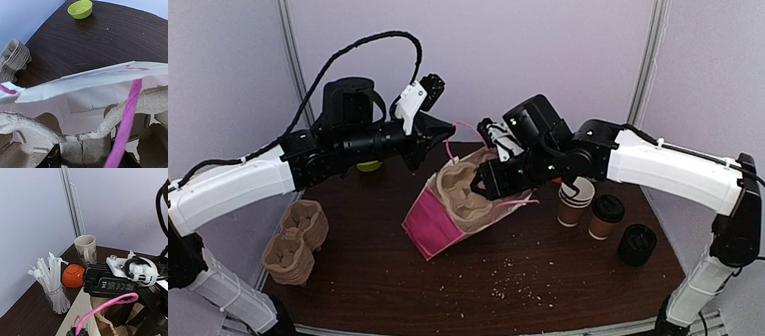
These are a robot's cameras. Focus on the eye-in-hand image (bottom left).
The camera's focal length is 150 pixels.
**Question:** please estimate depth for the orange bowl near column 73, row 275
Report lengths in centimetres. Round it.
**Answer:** 59 centimetres

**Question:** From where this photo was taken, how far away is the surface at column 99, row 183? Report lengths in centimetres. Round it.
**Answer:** 68 centimetres

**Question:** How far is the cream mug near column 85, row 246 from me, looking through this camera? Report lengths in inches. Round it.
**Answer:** 23 inches

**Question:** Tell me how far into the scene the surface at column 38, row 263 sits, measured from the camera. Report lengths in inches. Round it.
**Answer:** 15 inches

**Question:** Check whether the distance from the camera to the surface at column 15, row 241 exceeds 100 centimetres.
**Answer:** No

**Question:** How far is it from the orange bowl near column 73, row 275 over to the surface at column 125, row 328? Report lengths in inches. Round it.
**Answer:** 17 inches

